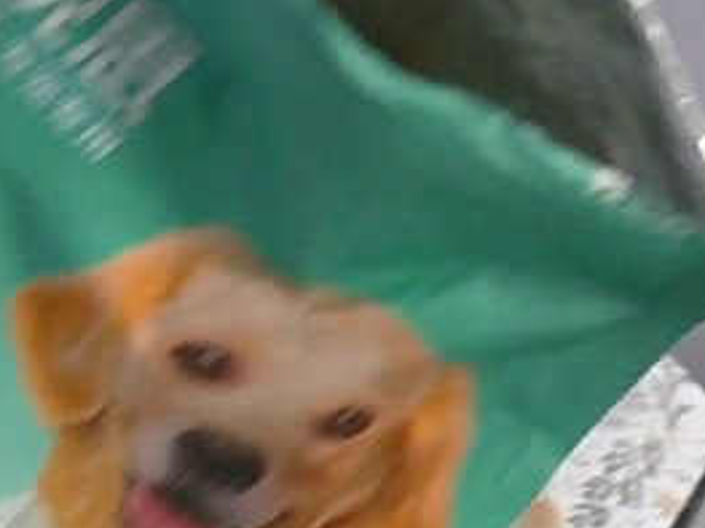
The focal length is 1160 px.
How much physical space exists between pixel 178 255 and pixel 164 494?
0.07m

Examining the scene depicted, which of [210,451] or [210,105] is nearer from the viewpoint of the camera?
[210,105]

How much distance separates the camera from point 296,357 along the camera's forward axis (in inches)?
10.56

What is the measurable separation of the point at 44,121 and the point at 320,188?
5.8 centimetres

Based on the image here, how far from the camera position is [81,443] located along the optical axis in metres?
0.30

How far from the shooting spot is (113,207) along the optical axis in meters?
0.26

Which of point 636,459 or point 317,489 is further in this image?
point 636,459

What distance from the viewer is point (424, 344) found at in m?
0.27

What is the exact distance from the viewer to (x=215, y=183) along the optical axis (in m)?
0.26

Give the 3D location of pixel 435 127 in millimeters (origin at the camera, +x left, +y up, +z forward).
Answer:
(-17, 26, 230)

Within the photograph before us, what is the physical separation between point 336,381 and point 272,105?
6.5 cm

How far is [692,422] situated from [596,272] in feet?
1.74

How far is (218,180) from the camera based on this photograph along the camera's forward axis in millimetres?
259

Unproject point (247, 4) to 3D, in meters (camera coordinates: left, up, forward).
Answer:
(0.018, 0.049, 0.238)

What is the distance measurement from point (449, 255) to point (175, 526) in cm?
10.5

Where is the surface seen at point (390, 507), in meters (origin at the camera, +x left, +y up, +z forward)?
(-0.009, -0.060, 0.284)

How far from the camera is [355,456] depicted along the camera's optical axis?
0.28m

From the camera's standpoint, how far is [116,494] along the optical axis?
0.987 feet

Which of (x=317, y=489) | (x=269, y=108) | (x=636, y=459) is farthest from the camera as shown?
(x=636, y=459)

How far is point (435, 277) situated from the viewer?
0.26 m

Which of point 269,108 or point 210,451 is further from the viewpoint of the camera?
point 210,451

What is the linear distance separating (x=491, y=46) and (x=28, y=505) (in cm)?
15.9

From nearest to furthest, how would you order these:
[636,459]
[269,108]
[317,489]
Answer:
[269,108] → [317,489] → [636,459]
